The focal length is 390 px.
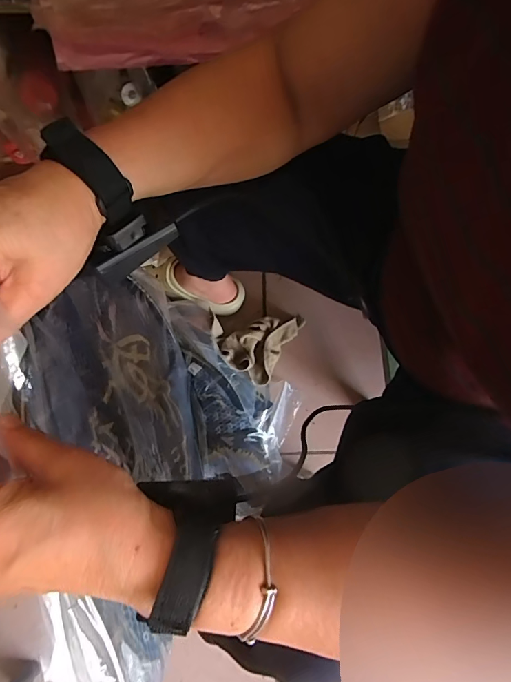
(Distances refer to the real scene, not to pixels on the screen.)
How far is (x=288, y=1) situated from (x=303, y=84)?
28.1 centimetres

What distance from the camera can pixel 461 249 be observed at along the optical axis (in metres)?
0.257

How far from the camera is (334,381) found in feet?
2.633

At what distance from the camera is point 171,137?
0.884 feet

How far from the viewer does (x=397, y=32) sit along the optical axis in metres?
0.230

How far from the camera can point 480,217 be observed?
239mm

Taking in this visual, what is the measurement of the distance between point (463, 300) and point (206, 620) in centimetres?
24.9

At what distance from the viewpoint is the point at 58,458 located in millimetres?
216

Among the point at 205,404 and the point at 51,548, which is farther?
the point at 205,404

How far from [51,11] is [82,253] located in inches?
16.30

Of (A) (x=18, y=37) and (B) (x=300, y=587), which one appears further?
(A) (x=18, y=37)

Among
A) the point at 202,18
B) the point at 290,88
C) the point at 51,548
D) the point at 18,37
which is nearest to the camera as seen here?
the point at 51,548

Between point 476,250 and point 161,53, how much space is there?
1.575 ft

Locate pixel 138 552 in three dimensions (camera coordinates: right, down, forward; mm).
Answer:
(-59, 107, 196)

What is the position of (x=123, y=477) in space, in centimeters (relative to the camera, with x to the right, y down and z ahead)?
(-7.6, 7.8, 22.1)

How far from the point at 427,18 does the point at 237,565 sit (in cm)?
32.0

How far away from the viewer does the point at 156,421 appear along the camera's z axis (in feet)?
1.740

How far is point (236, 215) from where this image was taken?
1.439 ft

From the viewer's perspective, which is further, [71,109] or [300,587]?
[71,109]

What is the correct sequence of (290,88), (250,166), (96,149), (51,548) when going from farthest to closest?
1. (250,166)
2. (290,88)
3. (96,149)
4. (51,548)

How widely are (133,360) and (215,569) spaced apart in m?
0.369

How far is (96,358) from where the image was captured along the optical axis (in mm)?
419

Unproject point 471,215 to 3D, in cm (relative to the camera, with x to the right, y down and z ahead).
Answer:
(13.6, -7.9, 24.3)
